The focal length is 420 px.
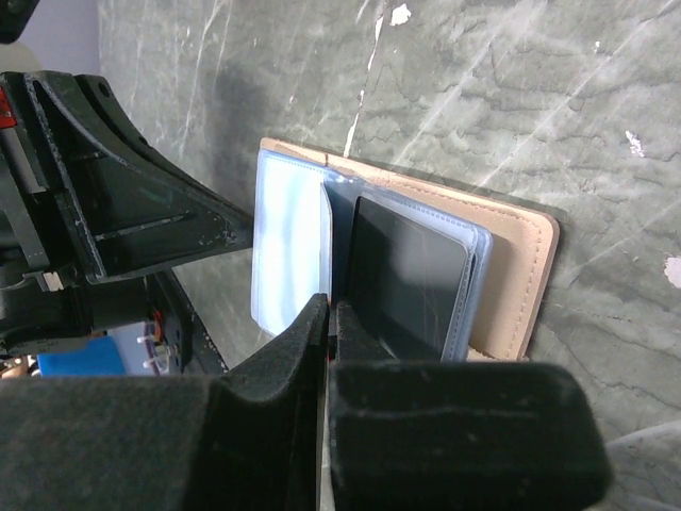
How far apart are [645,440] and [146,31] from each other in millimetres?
428

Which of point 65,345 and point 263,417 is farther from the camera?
point 65,345

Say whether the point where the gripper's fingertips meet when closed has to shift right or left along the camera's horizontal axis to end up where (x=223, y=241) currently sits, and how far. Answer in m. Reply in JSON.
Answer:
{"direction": "left", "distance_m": 0.063}

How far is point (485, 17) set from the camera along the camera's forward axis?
116 millimetres

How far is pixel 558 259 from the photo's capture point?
11.0cm

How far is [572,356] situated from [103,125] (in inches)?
8.61

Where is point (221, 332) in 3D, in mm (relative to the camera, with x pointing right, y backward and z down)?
(-96, -317, 61)

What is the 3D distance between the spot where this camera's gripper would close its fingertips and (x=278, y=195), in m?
0.072

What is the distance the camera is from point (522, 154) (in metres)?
0.114

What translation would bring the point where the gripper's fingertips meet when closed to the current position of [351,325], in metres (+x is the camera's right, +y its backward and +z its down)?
(0.004, 0.039, 0.002)

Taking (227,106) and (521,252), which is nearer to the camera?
(521,252)

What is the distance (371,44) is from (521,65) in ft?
0.203

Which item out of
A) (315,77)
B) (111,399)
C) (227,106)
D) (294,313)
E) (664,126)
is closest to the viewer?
(111,399)

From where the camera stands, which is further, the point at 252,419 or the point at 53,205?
the point at 53,205

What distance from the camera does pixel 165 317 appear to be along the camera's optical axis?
40.2cm

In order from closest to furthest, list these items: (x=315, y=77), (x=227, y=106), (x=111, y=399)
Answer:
(x=111, y=399), (x=315, y=77), (x=227, y=106)

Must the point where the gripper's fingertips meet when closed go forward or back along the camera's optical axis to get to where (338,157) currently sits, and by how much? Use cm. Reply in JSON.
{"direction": "forward", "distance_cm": 2.5}

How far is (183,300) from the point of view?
14.88 inches

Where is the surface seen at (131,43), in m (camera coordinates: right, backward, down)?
(-0.210, -0.400, -0.202)

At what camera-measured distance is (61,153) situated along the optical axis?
19.0cm

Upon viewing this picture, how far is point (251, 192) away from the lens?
9.57 inches

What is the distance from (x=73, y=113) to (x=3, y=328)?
23.1cm

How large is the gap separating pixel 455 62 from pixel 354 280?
3.24 inches

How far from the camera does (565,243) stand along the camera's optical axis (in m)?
0.108

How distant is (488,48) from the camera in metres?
0.117

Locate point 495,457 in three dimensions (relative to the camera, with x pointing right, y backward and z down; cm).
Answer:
(1.0, -3.0, 1.5)

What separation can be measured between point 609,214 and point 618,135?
18 millimetres
